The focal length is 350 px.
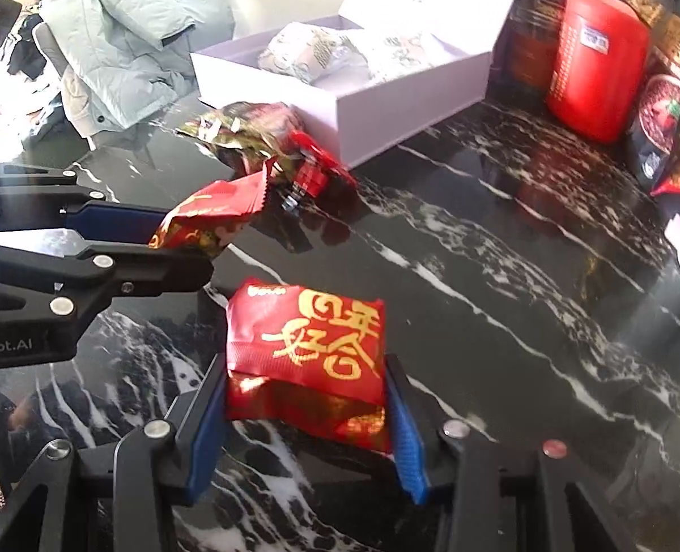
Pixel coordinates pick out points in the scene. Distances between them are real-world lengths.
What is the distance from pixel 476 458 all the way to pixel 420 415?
20 mm

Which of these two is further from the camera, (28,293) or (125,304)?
(125,304)

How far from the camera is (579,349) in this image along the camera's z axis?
0.154 meters

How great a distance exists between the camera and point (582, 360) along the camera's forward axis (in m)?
0.149

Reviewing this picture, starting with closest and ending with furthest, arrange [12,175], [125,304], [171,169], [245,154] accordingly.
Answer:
[12,175]
[125,304]
[245,154]
[171,169]

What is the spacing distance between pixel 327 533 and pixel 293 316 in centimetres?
9.0

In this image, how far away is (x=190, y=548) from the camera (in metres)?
0.101

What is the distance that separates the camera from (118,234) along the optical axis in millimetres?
136

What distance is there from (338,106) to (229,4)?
84.0 cm

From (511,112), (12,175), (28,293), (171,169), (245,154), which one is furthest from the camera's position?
(511,112)

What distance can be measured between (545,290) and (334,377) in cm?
14.8

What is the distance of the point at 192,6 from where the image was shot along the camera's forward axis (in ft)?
2.085

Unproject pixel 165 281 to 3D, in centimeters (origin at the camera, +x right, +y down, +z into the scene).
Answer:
(-6.5, 0.2, 11.9)

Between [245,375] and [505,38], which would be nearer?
[245,375]

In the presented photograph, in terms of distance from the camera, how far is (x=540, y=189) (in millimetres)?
232

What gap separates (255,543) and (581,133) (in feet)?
1.434

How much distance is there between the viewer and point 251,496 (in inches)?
4.64

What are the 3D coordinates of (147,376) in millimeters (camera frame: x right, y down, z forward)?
(-94, 51, 149)

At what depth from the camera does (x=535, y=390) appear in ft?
0.468

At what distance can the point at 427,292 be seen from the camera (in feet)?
0.583

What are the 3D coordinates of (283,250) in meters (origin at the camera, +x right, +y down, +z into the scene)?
(-0.032, -0.015, 0.197)

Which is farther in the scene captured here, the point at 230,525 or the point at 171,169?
the point at 171,169

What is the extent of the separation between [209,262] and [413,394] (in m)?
0.093
